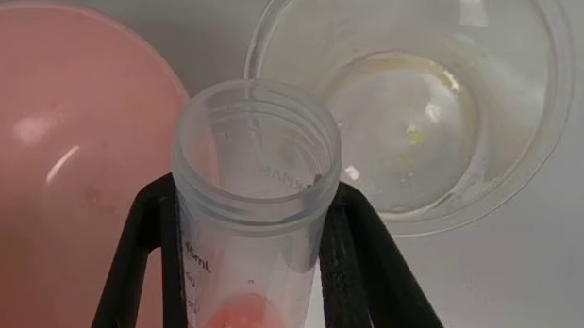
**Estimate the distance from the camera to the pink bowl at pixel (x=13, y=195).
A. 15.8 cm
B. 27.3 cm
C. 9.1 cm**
B.

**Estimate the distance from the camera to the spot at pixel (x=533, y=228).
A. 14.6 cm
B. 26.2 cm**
B.

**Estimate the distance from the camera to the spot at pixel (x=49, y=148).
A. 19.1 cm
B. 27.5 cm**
B.

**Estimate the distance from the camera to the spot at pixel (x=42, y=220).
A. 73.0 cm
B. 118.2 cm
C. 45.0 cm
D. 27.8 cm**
D.

